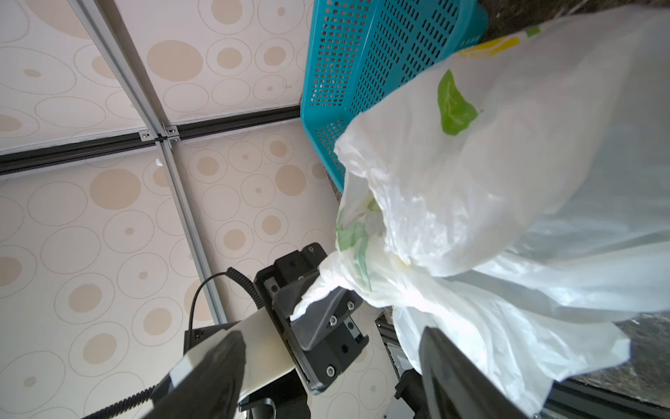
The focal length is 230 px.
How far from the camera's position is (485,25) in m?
0.270

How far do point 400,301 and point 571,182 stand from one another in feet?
0.292

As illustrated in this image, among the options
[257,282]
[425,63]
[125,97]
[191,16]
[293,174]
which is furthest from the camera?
[293,174]

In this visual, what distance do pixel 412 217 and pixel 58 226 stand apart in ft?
2.705

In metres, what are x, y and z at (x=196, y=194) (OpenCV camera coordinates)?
(-0.397, -0.037, 0.675)

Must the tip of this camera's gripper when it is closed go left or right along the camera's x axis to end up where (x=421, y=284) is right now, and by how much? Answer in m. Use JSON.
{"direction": "right", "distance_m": 0.045}

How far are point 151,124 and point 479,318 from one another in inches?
29.52

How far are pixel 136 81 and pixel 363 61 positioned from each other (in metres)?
0.452

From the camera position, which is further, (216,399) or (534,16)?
(534,16)

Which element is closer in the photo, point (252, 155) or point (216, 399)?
point (216, 399)

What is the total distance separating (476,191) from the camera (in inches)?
3.42

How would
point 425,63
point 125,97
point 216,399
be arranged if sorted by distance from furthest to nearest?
point 125,97 > point 425,63 > point 216,399

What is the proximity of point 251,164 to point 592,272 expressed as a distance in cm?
77.2

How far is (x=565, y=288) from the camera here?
0.109 metres

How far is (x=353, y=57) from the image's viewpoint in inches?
18.28

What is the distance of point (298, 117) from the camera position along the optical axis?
84.8 cm

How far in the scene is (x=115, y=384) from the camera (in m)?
0.525

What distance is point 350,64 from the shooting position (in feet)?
1.554

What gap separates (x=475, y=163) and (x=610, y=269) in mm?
68

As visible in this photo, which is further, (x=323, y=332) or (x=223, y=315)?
(x=223, y=315)

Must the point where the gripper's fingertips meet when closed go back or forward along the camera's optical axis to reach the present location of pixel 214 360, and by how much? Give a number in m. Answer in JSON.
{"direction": "back", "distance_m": 0.023}

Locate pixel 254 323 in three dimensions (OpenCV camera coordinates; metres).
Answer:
(-0.065, 0.087, 0.189)

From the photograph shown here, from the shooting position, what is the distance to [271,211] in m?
0.742

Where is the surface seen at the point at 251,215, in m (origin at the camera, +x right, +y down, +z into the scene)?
(-0.253, 0.021, 0.717)

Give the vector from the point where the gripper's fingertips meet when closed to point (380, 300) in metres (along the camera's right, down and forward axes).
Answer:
(0.025, -0.003, 0.035)

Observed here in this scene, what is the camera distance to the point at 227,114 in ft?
2.383

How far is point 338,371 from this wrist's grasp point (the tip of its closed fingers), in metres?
0.105
